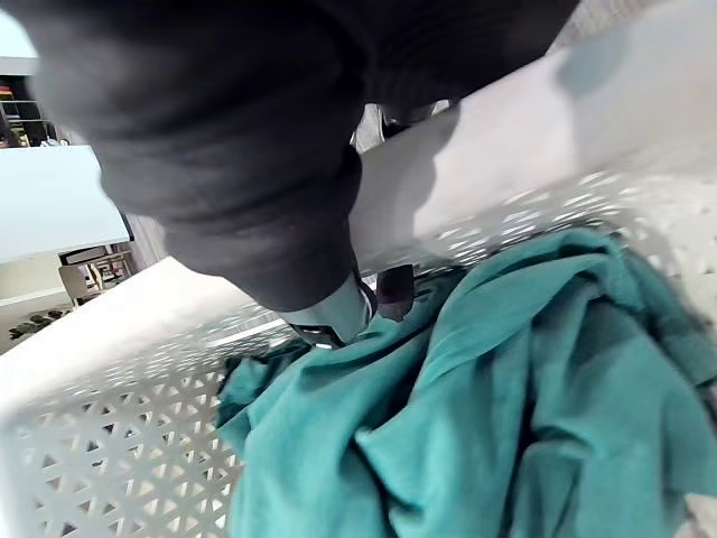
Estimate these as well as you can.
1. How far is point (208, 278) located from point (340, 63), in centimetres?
~6.5 cm
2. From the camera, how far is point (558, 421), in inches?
Close to 4.2 in.
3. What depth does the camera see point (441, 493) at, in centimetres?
It's 10.6 cm away.
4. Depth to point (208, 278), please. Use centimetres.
Approximately 9.1 cm.
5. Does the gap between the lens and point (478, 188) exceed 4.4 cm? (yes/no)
yes
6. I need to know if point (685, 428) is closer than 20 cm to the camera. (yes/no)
yes
